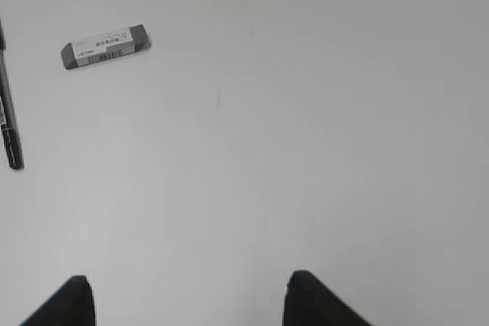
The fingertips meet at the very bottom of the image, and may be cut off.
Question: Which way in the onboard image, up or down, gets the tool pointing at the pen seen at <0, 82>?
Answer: I'd say up.

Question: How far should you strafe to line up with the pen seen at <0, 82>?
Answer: Close to 13.1 centimeters left.

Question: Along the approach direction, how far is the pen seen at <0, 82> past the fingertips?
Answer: Approx. 25.0 centimeters.

